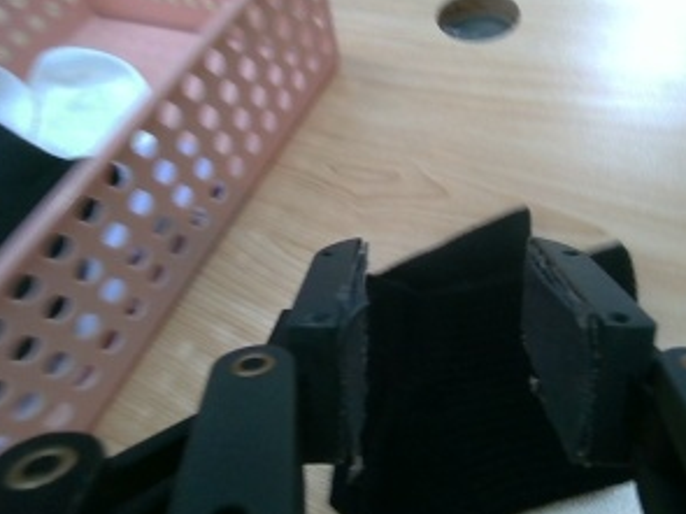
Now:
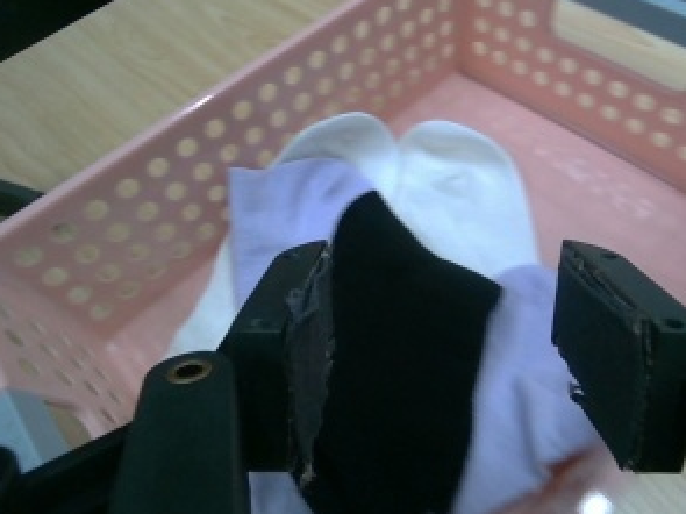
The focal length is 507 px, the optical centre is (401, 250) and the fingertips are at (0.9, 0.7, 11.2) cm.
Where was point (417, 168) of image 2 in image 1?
[53, 101]
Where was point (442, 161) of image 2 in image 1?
[77, 88]
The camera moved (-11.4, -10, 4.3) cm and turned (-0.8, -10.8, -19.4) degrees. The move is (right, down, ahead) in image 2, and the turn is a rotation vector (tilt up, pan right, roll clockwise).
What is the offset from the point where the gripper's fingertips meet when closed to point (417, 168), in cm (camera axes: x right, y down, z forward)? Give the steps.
Match in image 1: (53, 101)
Lens distortion: small
Corrected for the turn = (53, 101) rotated by (0.8, 10.8, 19.4) degrees = (237, 24)
Parallax in x = 237 - 417 = -180 px
Pixels from centre = 237 - 401 = -164 px
Depth = (focal length · move right - pixels from centre · move ahead) / parallax = (507 · (-11.4) - (-164) · 4.3) / (-180) = (-5779.8 - (-705.2)) / (-180) = -5074.6 / (-180) = 28.2 cm
Right of the camera = (x - centre x) · depth / focal length = (417 - 401) · 28.2 / 507 = 0.9 cm
Down from the camera = (y - centre y) · depth / focal length = (168 - 250) · 28.2 / 507 = -4.6 cm
Offset = (right, down, depth) - fingertips = (0.9, -4.6, 28.2) - (0.9, 0.7, 11.2) = (0.0, -5.3, 17.0) cm
Between the fingers? no
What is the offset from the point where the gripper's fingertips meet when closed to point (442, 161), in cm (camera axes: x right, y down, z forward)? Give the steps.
Match in image 1: (77, 88)
Lens distortion: small
Corrected for the turn = (77, 88) rotated by (0.8, 10.8, 19.4) degrees = (260, 18)
Parallax in x = 260 - 442 = -182 px
Pixels from centre = 260 - 401 = -141 px
Depth = (focal length · move right - pixels from centre · move ahead) / parallax = (507 · (-11.4) - (-141) · 4.3) / (-182) = (-5779.8 - (-606.3)) / (-182) = -5173.5 / (-182) = 28.4 cm
Right of the camera = (x - centre x) · depth / focal length = (442 - 401) · 28.4 / 507 = 2.3 cm
Down from the camera = (y - centre y) · depth / focal length = (161 - 250) · 28.4 / 507 = -5.0 cm
Offset = (right, down, depth) - fingertips = (2.3, -5.0, 28.4) - (0.9, 0.7, 11.2) = (1.4, -5.7, 17.2) cm
Between the fingers? no
